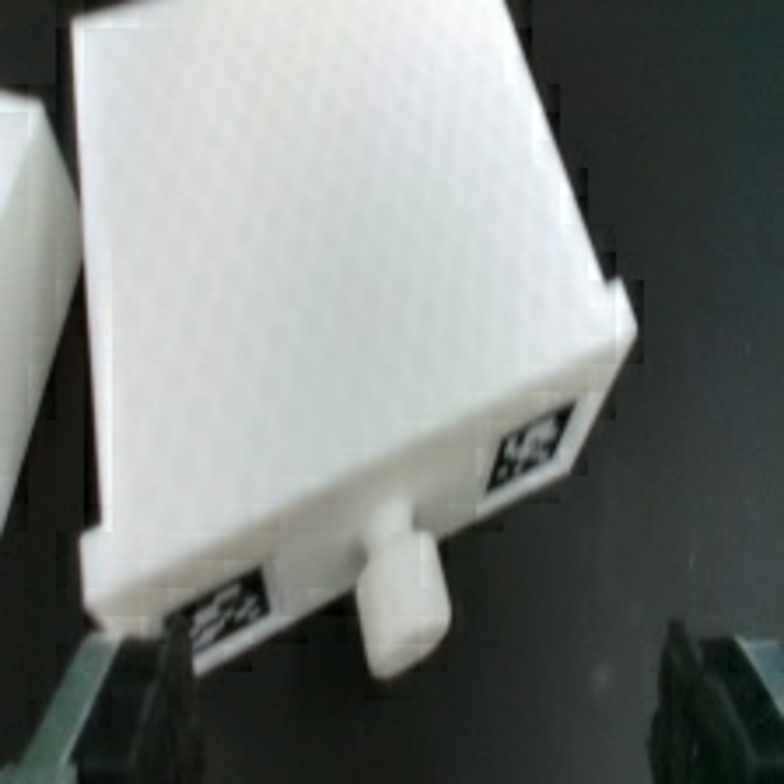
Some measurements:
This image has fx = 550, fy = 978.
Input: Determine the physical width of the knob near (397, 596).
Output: 2.0 cm
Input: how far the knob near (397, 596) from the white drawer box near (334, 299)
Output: 3.8 cm
